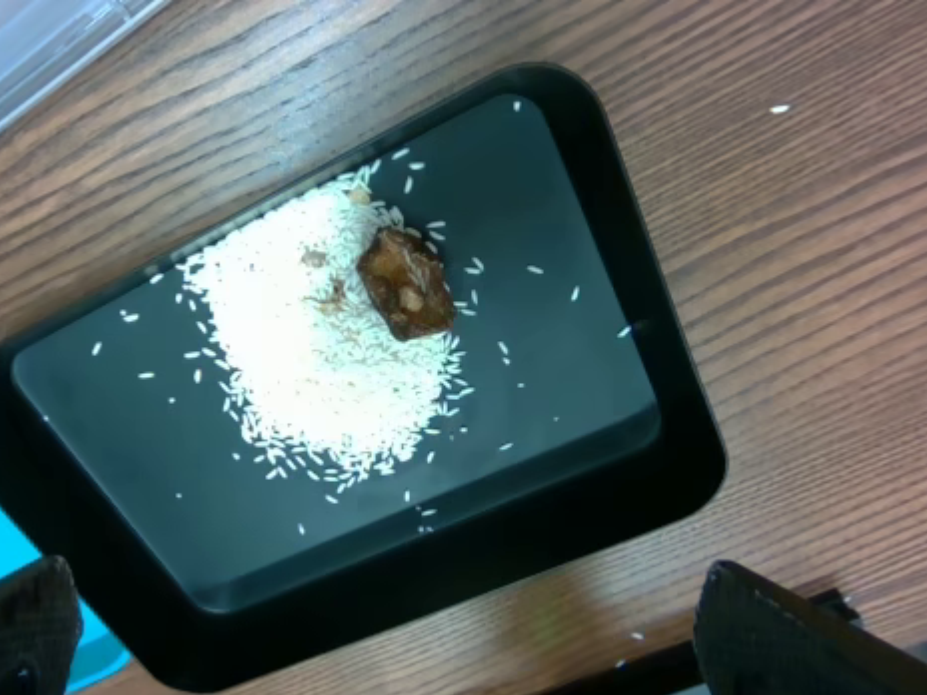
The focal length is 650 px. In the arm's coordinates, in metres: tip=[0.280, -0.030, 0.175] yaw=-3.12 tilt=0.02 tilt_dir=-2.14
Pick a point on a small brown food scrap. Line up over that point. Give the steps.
Small brown food scrap: pixel (400, 268)
Where the gripper would land: (382, 278)
Offset right in the picture: about 0.007 m
Offset up in the picture: about 0.004 m
Picture right, in the arm's axes = (cos(yaw), sin(yaw)) = (cos(-3.12), sin(-3.12)) = (-1.000, -0.022)
Picture up, in the arm's axes = (-sin(yaw), cos(yaw)) = (0.022, -1.000)
Move = offset right * picture right + offset up * picture up = 0.007 * (-1.000, -0.022) + 0.004 * (0.022, -1.000) = (-0.007, -0.004) m
New position = tip + move = (0.280, -0.030) + (-0.007, -0.004) = (0.273, -0.034) m
Distance to move = sqrt((-0.007)^2 + (-0.004)^2) = 0.008 m
Lined up to begin with (within 0.02 m)? 0.008 < 0.02, so yes
